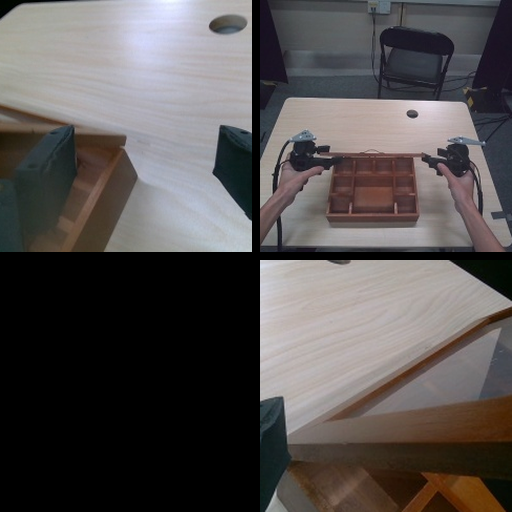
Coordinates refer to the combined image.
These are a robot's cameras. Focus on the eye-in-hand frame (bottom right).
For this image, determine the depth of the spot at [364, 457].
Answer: I'd say 9.1 cm.
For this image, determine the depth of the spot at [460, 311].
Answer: I'd say 45.7 cm.
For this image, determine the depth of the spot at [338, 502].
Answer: I'd say 19.0 cm.
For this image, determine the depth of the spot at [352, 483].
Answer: I'd say 20.3 cm.
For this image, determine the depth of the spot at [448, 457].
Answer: I'd say 6.9 cm.
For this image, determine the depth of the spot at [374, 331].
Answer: I'd say 34.3 cm.
